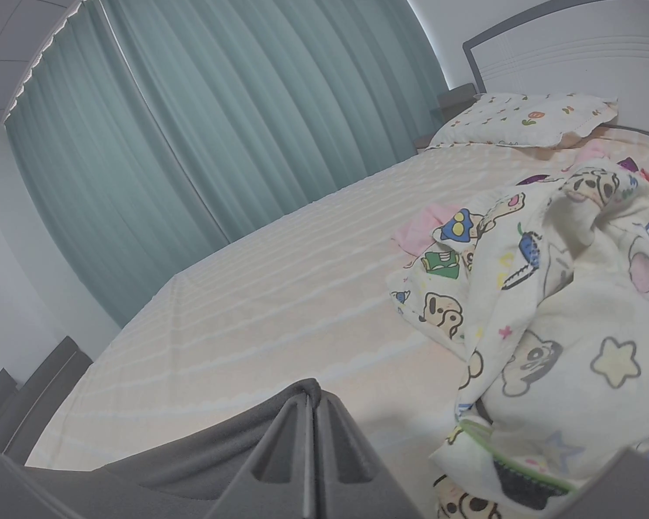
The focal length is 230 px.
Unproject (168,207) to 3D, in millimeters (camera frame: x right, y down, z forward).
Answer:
(-1072, -376, 1346)

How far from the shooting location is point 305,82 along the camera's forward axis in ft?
3.66

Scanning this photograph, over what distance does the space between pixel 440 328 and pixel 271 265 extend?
44.4cm

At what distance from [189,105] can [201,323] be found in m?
1.38

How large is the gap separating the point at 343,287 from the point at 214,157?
1.33m

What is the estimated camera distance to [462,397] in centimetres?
9.9

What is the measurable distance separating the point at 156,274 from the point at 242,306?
1665 millimetres

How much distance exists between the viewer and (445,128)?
863 mm

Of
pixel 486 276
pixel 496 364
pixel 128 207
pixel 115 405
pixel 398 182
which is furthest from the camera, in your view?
pixel 128 207

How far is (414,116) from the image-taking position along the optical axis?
126.8 centimetres

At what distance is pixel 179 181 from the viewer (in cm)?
128.2

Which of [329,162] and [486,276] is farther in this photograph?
[329,162]

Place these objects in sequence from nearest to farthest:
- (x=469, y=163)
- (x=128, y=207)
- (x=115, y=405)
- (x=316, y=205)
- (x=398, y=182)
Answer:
1. (x=115, y=405)
2. (x=469, y=163)
3. (x=398, y=182)
4. (x=316, y=205)
5. (x=128, y=207)

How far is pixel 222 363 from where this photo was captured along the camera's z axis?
0.28 m

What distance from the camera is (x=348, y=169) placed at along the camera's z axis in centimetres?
135.1

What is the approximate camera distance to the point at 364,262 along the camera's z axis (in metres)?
0.36

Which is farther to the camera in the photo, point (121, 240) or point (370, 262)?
point (121, 240)

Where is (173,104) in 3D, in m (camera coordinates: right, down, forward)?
(-0.896, -0.978, 1.064)

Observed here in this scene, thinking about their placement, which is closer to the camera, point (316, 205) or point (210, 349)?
point (210, 349)

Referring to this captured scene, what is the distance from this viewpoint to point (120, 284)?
5.177 feet

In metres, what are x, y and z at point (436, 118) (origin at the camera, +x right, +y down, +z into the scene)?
(0.731, -0.911, 1.271)

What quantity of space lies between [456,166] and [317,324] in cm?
61.5

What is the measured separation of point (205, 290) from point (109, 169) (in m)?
1.50
